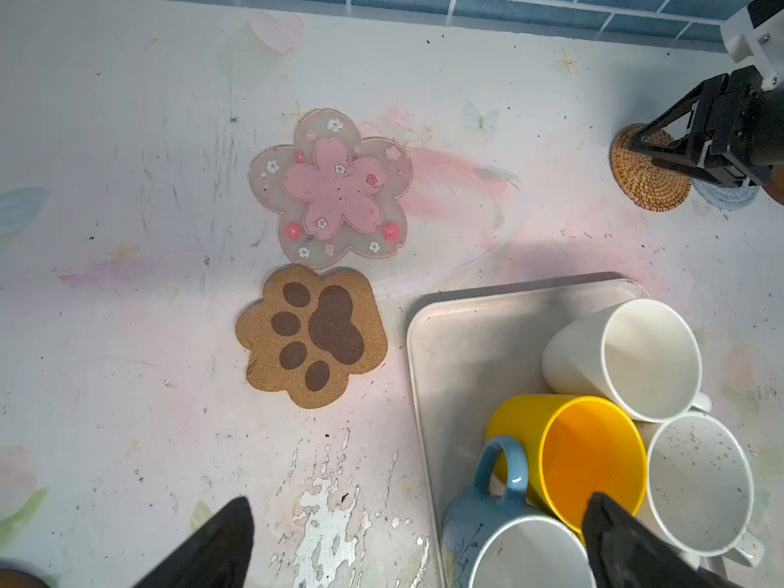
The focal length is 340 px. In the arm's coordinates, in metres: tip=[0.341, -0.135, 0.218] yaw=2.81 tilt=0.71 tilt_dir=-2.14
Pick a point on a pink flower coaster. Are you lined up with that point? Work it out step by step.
Pink flower coaster: pixel (330, 188)
Where the gripper would land if lowered straight down: (366, 429)
Gap right in the image: about -0.041 m
Gap up in the image: about 0.209 m
Image right, in the arm's axes = (cos(yaw), sin(yaw)) = (cos(2.81), sin(2.81)) = (-0.946, 0.326)
Image up, in the arm's axes = (-sin(yaw), cos(yaw)) = (-0.326, -0.946)
Move = gap right * image right + gap up * image up = -0.041 * (-0.946, 0.326) + 0.209 * (-0.326, -0.946) = (-0.029, -0.211) m
New position = tip + move = (0.341, -0.135) + (-0.029, -0.211) = (0.312, -0.346) m
Length of the move = sqrt((-0.029)^2 + (-0.211)^2) = 0.213 m
Lined up (within 0.02 m)? 0.213 >= 0.02, so no
